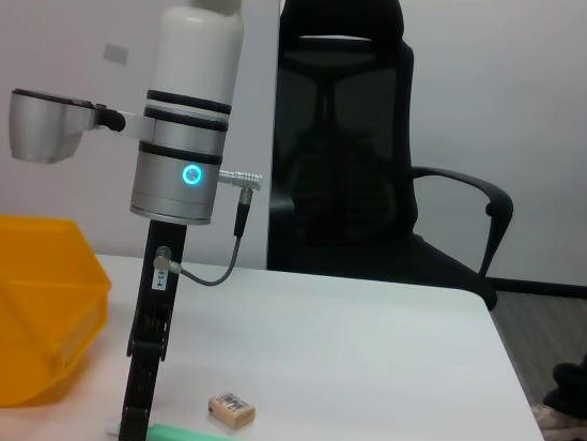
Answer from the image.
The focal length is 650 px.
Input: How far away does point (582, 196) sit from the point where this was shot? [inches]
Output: ~105.1 in
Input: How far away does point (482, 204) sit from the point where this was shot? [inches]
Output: ~106.2 in
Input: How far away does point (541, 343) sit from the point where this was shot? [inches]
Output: ~96.4 in
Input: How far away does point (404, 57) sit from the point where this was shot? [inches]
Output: ~74.1 in
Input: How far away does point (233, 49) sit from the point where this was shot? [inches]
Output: ~17.3 in
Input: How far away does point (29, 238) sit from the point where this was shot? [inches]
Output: ~22.9 in
